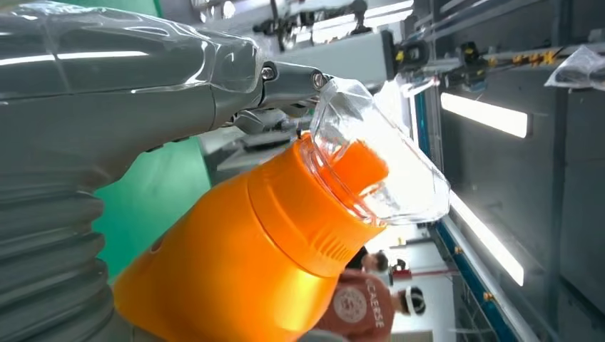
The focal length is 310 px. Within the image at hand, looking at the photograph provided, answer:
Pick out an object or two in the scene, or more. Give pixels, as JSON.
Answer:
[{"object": "bottle", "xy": [272, 243]}]

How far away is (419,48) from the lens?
1432 mm
